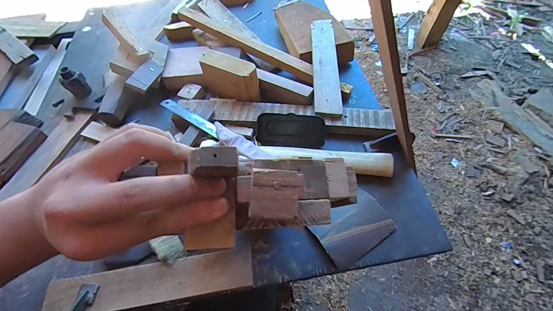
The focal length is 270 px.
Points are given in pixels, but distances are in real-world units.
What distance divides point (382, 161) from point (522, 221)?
118.3cm

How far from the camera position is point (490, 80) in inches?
63.58

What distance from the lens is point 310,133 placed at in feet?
1.425

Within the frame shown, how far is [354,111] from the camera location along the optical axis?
45.6 centimetres

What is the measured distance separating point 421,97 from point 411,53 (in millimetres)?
384

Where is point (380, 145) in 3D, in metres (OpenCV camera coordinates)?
(0.165, -0.015, 0.433)

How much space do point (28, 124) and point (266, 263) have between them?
1.642 feet

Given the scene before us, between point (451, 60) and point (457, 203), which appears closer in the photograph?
point (457, 203)

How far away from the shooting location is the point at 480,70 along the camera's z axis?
5.428 feet

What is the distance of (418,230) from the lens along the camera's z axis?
1.180ft

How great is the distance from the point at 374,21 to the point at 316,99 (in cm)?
176.1

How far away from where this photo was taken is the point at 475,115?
144.8cm

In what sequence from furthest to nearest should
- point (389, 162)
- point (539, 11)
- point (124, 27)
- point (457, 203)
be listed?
1. point (539, 11)
2. point (457, 203)
3. point (124, 27)
4. point (389, 162)

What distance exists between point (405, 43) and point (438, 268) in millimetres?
1394

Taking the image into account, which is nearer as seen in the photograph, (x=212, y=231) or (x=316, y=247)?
(x=212, y=231)

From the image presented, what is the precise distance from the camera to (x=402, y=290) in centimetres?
99.6

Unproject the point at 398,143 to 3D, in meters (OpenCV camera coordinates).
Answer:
(0.188, -0.018, 0.421)

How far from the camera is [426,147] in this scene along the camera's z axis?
133.9cm

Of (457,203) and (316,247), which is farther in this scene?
(457,203)

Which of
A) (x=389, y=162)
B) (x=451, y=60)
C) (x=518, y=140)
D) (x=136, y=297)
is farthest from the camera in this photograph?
(x=451, y=60)

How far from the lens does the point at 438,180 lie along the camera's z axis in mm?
1247

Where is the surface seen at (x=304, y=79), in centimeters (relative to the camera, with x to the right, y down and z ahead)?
(5.6, -15.4, 54.8)

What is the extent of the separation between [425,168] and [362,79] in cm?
94.4
